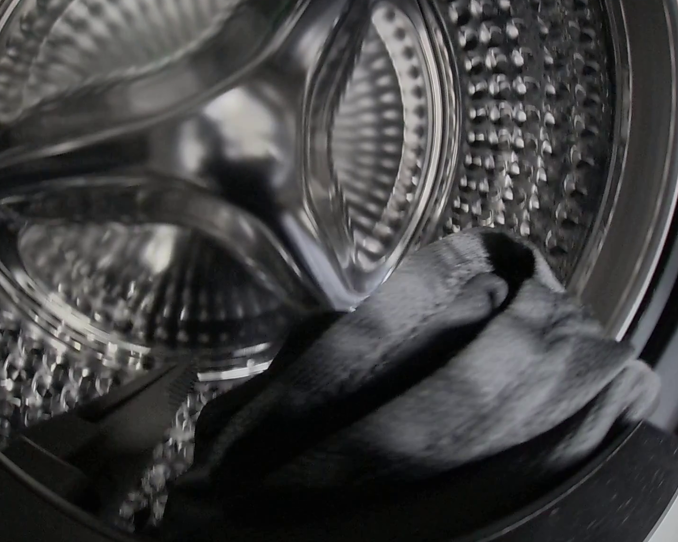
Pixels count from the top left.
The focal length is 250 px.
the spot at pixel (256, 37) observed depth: 4.2 in
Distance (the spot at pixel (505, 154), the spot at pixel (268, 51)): 10.0 in
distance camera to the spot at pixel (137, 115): 4.0 in
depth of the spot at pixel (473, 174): 10.5 in
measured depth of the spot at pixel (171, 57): 3.6 in
